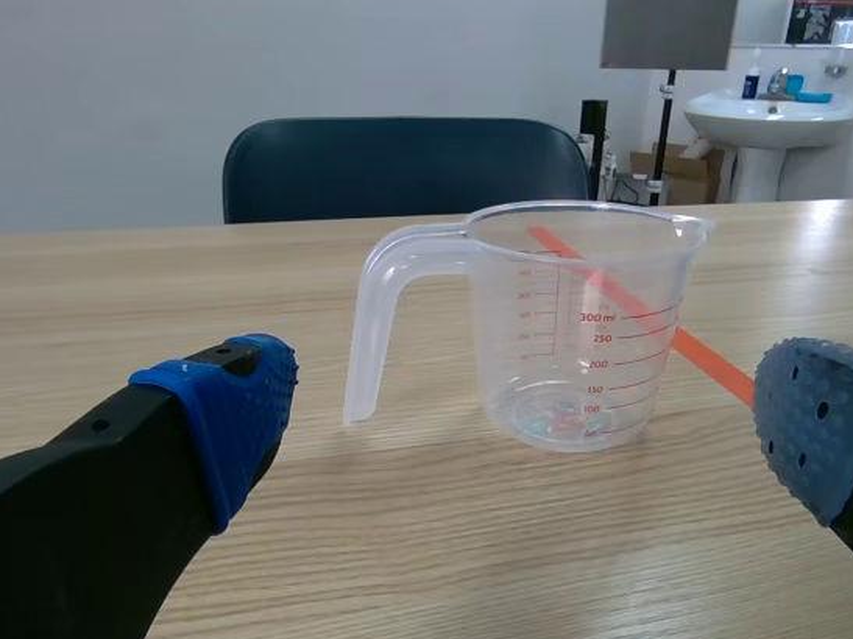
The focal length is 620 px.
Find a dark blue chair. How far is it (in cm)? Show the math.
Pixel: (399, 169)
Endpoints: (224, 173), (584, 157)
Size in the image = √((584 - 224)² + (173 - 157)²) = 360 px
Real size ≈ 42.7 cm
Depth = focal length · real size / size in the image = 620 · 42.7 / 360 = 73.5 cm
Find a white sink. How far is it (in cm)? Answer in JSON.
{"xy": [769, 105], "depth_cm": 216.2}
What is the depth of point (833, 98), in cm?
213.6
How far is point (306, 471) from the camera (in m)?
0.236
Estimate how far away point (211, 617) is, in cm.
17.3
